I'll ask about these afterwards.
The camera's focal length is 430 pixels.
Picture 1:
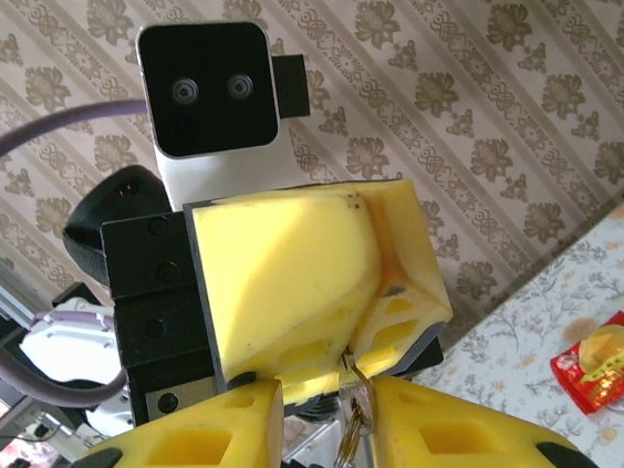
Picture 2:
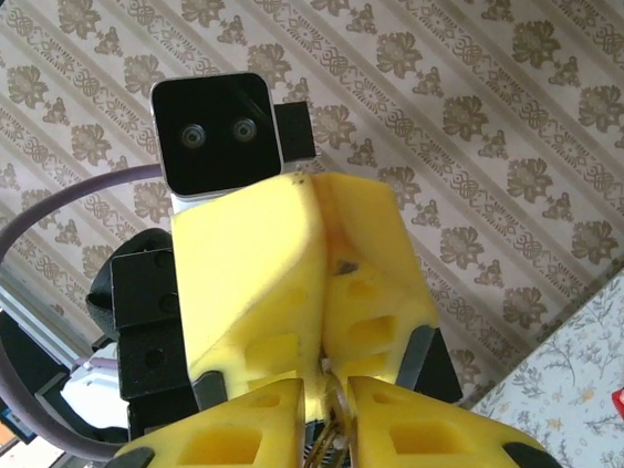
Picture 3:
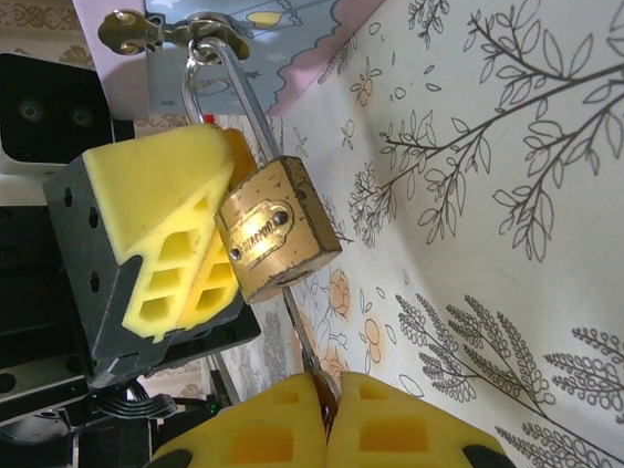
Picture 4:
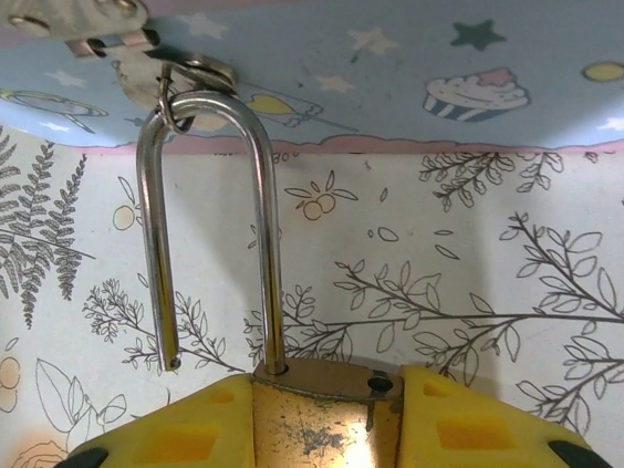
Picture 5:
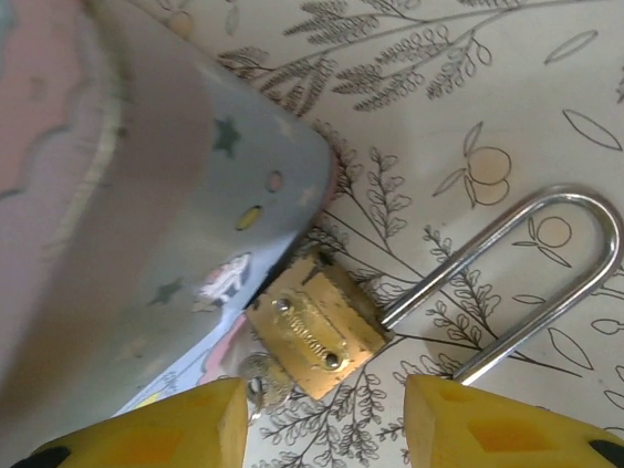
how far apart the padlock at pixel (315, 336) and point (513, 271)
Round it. roughly 5 cm
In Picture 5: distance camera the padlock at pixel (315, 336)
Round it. Roughly 10 cm from the viewpoint.
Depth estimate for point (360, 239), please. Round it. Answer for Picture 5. Its depth is about 11 cm.
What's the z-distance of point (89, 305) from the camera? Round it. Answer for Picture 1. About 40 cm from the camera.
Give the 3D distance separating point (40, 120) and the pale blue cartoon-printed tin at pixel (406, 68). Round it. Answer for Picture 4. Approximately 9 cm.
